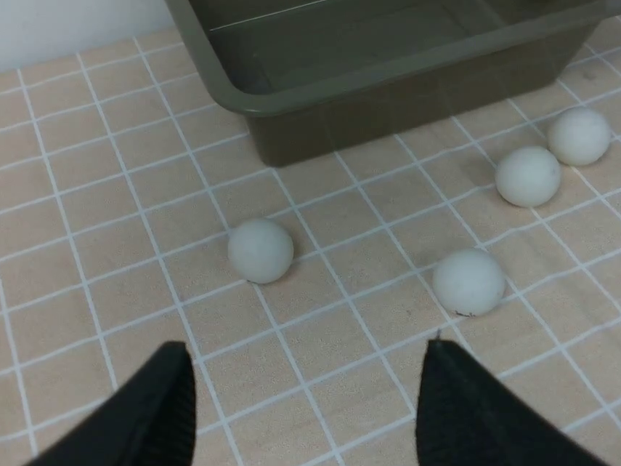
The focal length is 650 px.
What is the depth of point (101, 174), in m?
0.463
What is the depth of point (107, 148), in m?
0.479
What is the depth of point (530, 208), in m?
0.441
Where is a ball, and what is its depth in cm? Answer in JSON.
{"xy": [258, 241], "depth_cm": 38.2}
